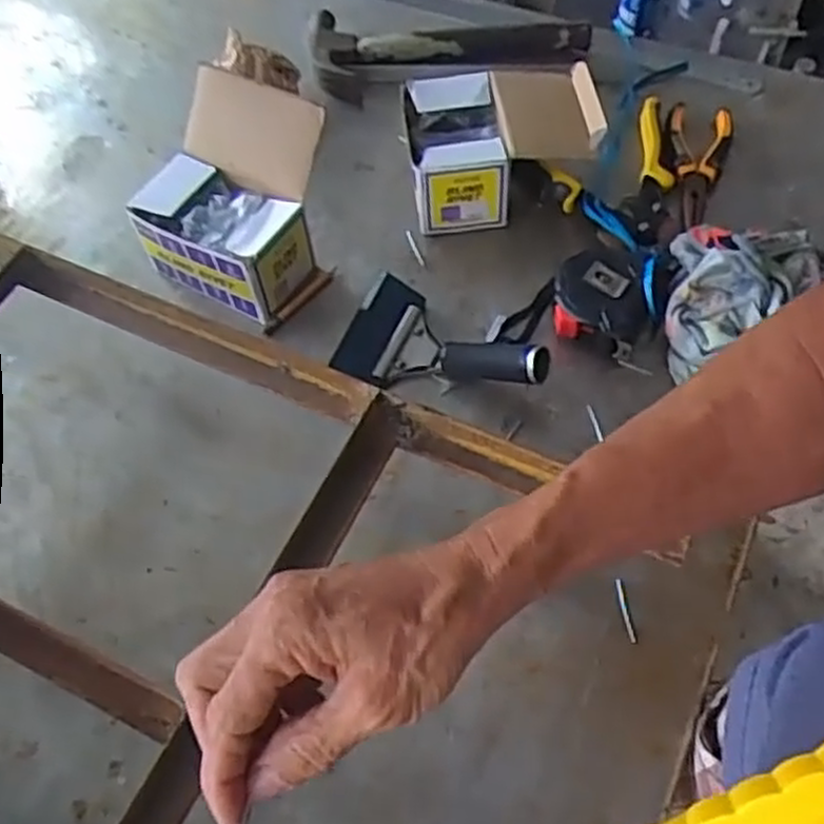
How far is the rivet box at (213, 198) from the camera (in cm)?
70.1
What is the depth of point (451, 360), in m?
0.653
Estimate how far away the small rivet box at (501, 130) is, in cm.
74.9
